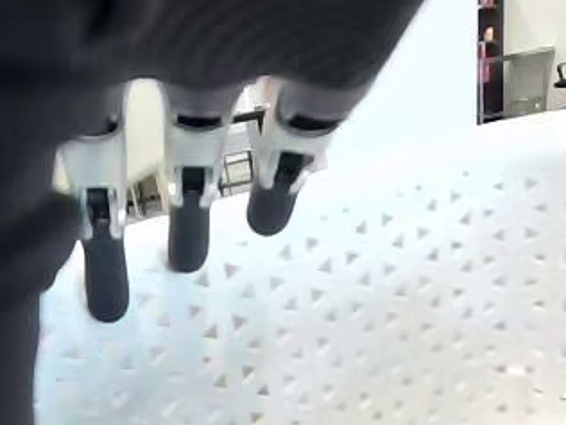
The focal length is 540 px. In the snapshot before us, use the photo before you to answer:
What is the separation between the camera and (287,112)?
0.119 meters

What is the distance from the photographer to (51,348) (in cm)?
15.1

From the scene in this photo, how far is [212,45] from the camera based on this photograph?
0.071 meters

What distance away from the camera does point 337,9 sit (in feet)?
0.232

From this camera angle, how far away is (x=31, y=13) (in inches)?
1.76

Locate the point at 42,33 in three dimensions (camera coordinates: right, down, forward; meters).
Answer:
(-0.021, -0.015, 0.046)

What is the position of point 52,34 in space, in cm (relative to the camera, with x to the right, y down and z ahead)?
(-2.0, -1.6, 4.8)

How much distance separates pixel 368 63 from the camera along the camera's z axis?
3.30 inches

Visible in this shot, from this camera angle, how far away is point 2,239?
1.93 inches

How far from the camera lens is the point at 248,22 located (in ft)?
0.227

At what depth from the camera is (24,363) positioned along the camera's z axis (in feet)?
0.177

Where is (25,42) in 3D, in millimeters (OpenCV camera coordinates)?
(-22, -14, 45)
